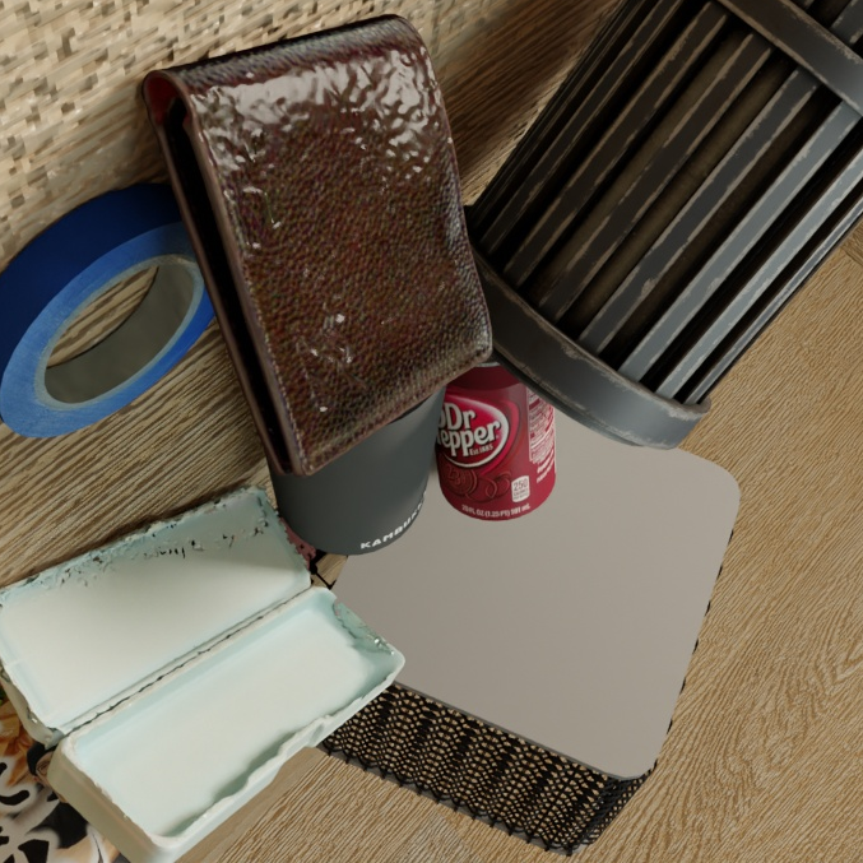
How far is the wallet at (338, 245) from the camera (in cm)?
35.6
